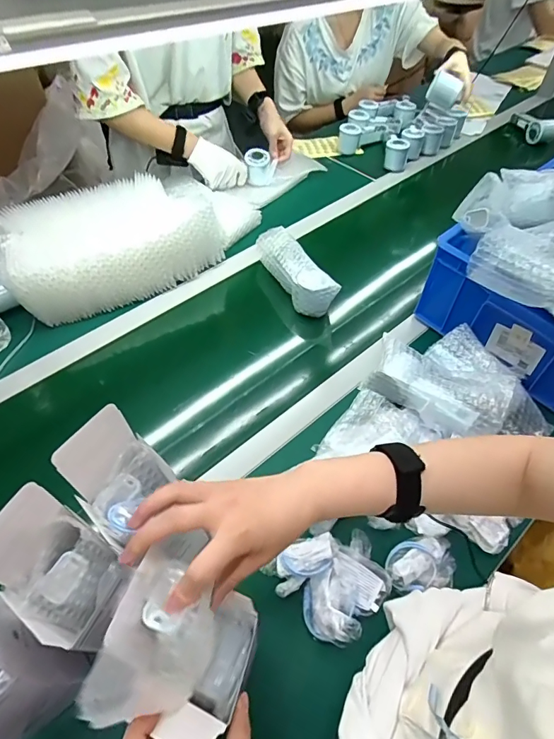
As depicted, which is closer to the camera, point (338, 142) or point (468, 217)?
point (468, 217)

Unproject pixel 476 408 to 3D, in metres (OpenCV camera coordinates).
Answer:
(0.269, 0.052, 0.572)

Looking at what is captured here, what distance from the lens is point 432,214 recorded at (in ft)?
4.22

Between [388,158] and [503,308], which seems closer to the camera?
[503,308]

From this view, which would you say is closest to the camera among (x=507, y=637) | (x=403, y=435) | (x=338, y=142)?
(x=507, y=637)

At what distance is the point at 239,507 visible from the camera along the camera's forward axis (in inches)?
12.49

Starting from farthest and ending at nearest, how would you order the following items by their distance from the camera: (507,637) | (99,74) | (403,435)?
(99,74) > (403,435) > (507,637)

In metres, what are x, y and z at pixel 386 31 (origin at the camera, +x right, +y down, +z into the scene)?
(0.299, -0.920, 1.156)

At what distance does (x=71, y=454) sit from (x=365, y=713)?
33.6cm

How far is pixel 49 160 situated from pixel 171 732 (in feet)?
4.84

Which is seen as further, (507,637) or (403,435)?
(403,435)

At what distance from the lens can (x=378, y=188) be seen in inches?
42.01

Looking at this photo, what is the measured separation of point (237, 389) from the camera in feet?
3.70

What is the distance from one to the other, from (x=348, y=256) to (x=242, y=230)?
0.57m

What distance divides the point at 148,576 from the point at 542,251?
0.59 meters

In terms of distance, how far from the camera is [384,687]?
38.2 cm

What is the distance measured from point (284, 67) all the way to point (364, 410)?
1114 millimetres

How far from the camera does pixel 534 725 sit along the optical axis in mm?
202

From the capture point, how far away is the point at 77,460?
0.36 metres

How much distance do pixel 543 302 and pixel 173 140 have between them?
0.78 meters

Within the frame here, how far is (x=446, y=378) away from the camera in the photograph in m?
0.60

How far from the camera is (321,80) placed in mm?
1235

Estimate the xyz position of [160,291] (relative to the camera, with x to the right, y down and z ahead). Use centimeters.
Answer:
(-22.1, -14.8, 80.3)
